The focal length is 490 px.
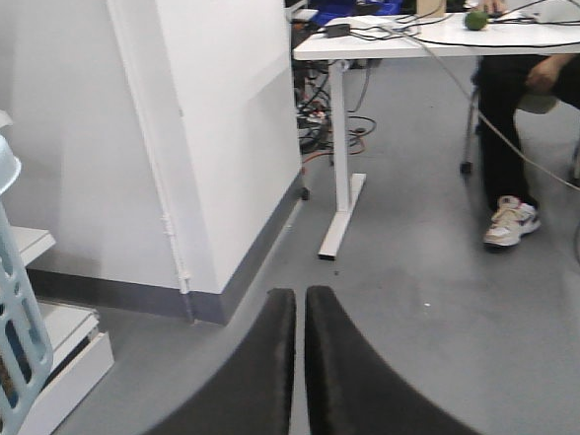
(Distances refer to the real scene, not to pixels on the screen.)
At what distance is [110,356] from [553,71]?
154.6 cm

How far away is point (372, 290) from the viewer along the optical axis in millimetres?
1545

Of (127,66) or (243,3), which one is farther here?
(243,3)

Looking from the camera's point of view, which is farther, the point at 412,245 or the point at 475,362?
the point at 412,245

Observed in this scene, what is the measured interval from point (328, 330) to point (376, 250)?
166.0 cm

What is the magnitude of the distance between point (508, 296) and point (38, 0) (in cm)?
148.9

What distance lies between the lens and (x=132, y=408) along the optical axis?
123.3cm

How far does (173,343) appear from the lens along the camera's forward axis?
4.659 ft

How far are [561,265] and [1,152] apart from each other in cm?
165.9

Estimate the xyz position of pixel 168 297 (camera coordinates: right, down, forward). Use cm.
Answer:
(-36.8, 24.2, 149.2)

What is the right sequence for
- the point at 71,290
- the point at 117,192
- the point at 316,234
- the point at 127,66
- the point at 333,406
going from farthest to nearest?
1. the point at 316,234
2. the point at 71,290
3. the point at 117,192
4. the point at 127,66
5. the point at 333,406

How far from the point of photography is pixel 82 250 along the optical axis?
1.516 m

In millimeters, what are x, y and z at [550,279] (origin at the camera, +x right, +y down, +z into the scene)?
(813, 194, 1523)

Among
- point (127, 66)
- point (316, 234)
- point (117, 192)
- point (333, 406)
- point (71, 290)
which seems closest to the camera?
point (333, 406)

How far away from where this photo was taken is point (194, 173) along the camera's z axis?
1253 millimetres

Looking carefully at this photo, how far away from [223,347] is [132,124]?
0.657m

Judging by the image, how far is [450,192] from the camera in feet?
6.580

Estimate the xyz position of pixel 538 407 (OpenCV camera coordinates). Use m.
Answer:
(0.576, 0.442, 1.144)

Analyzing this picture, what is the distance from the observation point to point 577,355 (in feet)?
4.140

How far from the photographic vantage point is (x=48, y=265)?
1.601m

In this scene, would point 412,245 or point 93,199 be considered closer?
point 93,199

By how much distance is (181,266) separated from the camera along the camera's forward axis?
1416 millimetres

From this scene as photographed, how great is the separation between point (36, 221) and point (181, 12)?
0.803 metres
